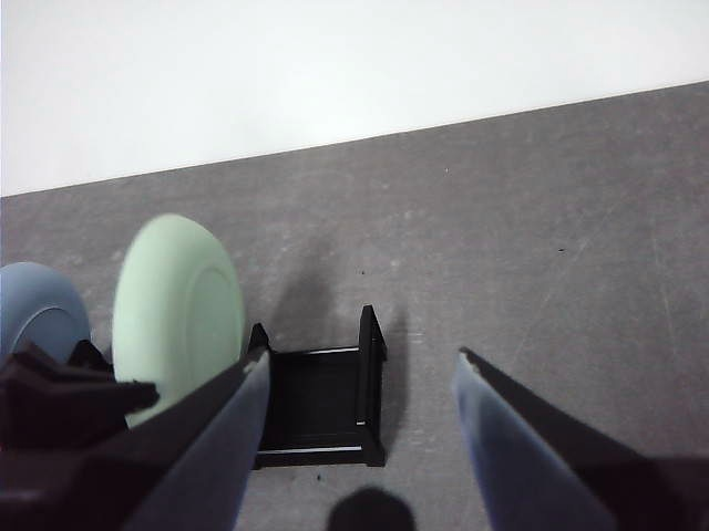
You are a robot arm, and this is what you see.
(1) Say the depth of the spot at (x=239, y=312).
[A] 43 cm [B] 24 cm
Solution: [A]
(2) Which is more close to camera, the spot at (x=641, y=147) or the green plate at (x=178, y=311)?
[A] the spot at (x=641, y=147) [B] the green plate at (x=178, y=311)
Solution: [B]
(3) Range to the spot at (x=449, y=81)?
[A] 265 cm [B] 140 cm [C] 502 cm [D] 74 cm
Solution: [D]
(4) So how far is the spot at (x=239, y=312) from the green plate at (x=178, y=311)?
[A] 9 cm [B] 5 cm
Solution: [A]
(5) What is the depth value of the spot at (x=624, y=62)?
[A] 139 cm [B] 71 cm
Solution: [B]
